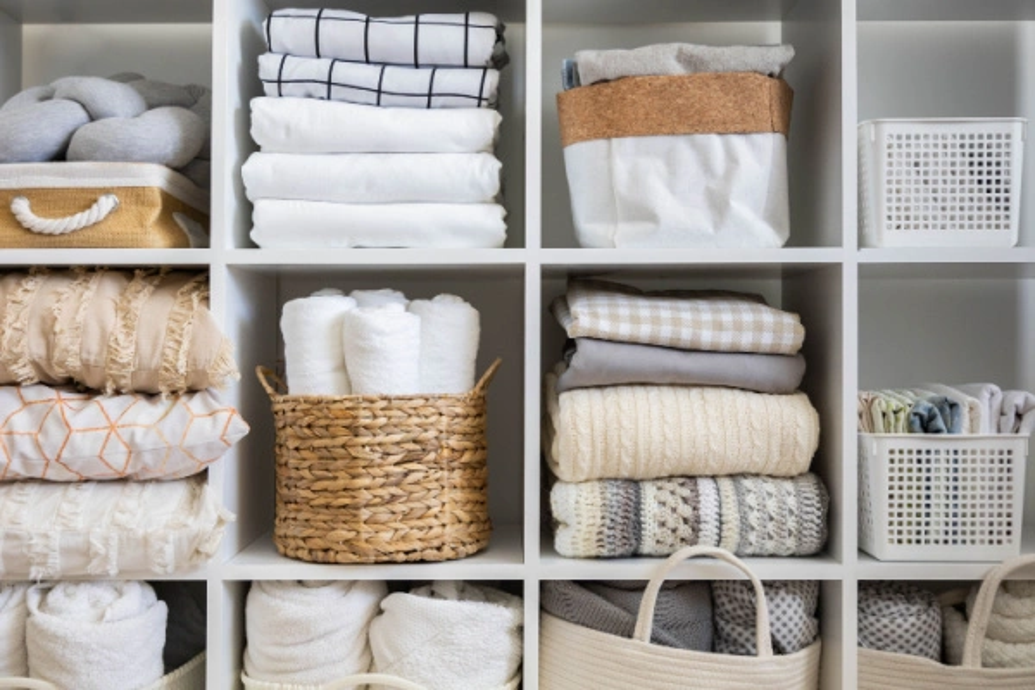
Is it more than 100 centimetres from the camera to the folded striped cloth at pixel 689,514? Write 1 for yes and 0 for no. 1
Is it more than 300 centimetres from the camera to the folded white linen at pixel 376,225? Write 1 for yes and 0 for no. 0
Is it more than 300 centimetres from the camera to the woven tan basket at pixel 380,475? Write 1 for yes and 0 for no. 0
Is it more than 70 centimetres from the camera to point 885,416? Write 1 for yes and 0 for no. 1
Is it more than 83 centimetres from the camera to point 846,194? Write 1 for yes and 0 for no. 1
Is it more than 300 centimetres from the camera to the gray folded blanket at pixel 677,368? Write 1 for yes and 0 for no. 0
